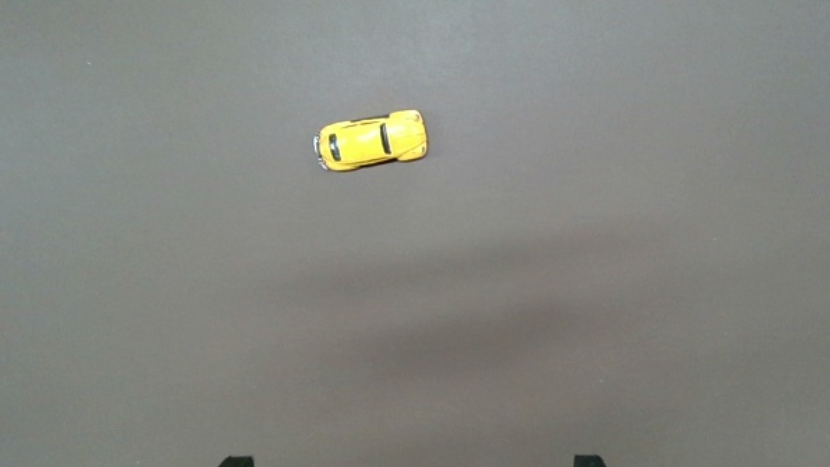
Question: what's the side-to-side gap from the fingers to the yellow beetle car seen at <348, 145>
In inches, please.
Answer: 3.4 in to the left or so.

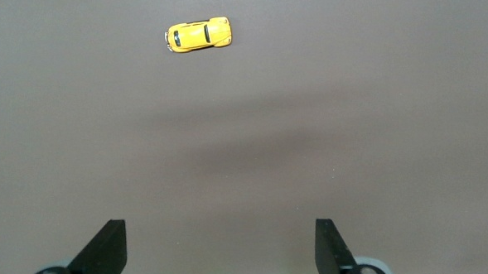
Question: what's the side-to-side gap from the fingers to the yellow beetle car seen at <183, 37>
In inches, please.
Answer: 3.3 in to the left or so.

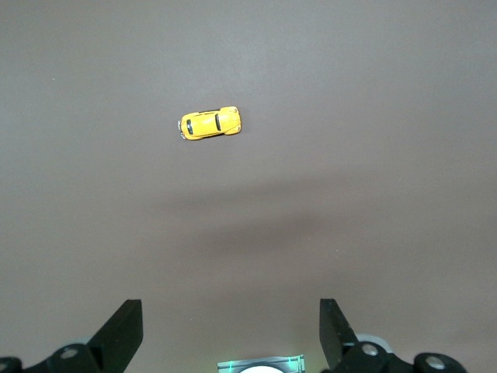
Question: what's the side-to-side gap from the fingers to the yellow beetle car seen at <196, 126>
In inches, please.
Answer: 3.3 in to the left or so.

